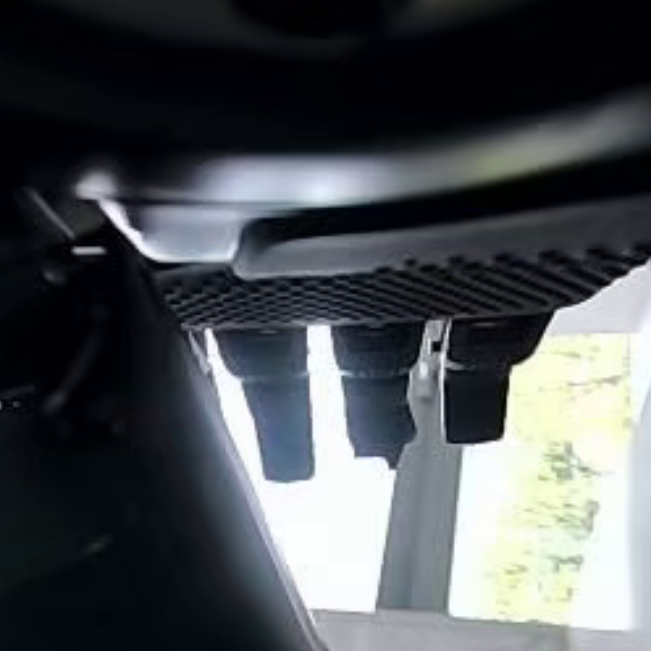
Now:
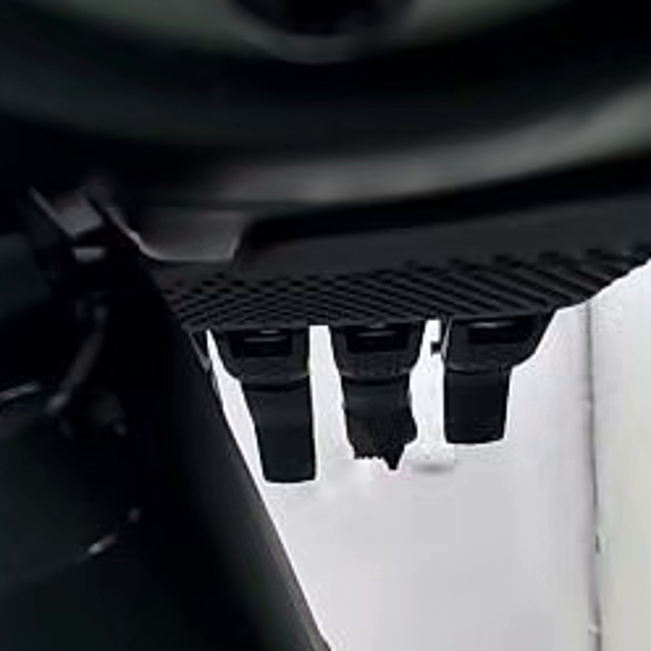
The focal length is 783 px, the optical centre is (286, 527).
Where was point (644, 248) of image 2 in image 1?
on the gripper
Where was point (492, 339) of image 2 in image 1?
on the gripper
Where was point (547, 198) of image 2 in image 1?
on the gripper
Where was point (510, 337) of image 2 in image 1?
on the gripper
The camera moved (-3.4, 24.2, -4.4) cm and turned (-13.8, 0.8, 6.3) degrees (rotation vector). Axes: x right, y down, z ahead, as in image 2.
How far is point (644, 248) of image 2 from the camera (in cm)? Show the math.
In image 1: it moves with the camera, so can't triangulate
Depth ≈ 6.3 cm
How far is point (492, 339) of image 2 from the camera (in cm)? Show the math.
In image 1: it moves with the camera, so can't triangulate
Depth ≈ 14.4 cm
